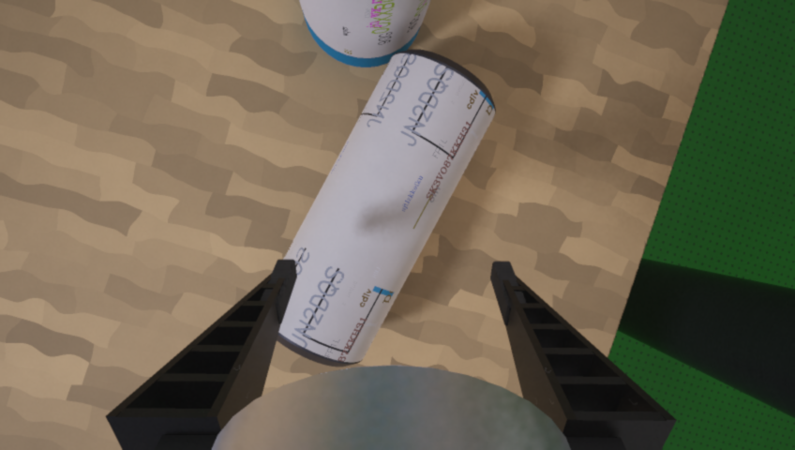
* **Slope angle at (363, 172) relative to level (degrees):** 30
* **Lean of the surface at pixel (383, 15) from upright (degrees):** 0
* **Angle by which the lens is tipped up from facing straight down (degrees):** 7
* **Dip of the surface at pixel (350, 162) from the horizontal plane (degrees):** 50
